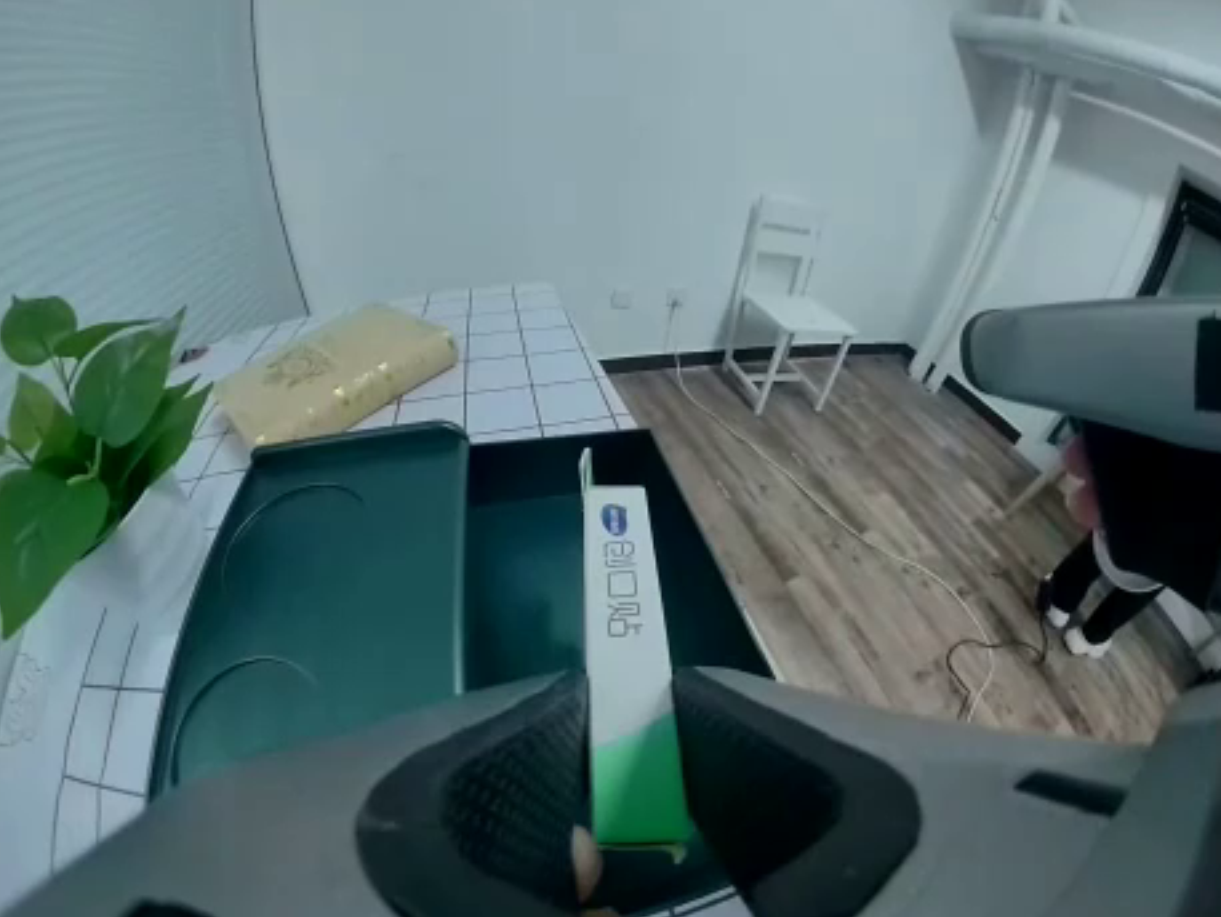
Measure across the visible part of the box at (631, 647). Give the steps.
Physical span ~ 2.2 cm
Endpoints: (584, 649), (667, 646)
Span in the image = sqrt((667 - 584)**2 + (649 - 646)**2) = 83 px
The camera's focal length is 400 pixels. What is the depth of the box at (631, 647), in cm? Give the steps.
Depth = focal length * physical span / span in the image = 400 * 2.2 / 83 = 10.6 cm
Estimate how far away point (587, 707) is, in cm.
9.5
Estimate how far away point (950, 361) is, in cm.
224.8
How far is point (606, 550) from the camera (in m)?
0.121
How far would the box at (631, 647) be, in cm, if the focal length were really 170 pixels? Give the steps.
Depth = focal length * physical span / span in the image = 170 * 2.2 / 83 = 4.5 cm
